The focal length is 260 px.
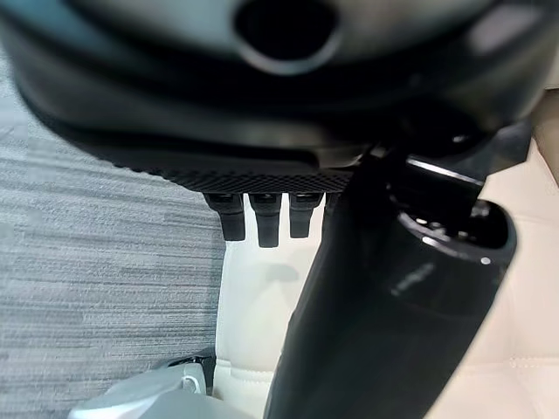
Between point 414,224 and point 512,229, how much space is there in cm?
2.6

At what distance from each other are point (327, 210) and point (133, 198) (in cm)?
69.3

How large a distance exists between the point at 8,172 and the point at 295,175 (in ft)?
2.783

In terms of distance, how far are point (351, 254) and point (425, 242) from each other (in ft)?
0.067

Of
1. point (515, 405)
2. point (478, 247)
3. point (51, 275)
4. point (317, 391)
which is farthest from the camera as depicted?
point (51, 275)

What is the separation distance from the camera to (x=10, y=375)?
0.511 m

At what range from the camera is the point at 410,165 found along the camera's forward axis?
0.200ft

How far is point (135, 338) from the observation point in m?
0.595

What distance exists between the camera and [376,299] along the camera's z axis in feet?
0.238

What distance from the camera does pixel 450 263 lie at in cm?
6.3

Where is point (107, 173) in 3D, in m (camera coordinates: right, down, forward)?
(-0.464, -0.117, 0.664)

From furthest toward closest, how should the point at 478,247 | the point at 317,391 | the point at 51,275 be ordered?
the point at 51,275 > the point at 317,391 > the point at 478,247

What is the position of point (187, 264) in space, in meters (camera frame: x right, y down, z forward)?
(-0.265, 0.112, 0.666)

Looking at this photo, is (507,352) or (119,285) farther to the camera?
(119,285)

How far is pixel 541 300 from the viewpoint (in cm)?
34.7

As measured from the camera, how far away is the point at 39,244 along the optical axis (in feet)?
1.926

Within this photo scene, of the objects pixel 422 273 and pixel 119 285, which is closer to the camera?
pixel 422 273

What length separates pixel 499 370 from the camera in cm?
30.0

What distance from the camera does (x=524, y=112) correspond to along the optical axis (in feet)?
0.208

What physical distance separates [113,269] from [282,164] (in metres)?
0.699

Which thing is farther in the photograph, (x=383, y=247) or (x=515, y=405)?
(x=515, y=405)

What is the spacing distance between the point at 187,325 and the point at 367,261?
2.190 ft

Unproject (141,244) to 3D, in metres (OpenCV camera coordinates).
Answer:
(-0.370, 0.061, 0.646)
